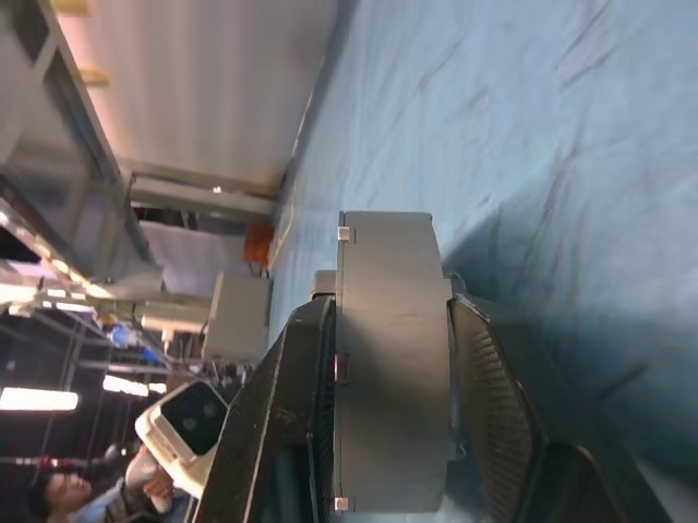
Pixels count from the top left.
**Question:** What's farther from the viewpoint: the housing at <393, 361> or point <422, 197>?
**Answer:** point <422, 197>

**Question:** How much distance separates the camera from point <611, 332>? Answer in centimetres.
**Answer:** 9.3

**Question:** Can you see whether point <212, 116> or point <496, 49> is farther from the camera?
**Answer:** point <212, 116>

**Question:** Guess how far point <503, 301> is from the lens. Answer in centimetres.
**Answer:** 13.2

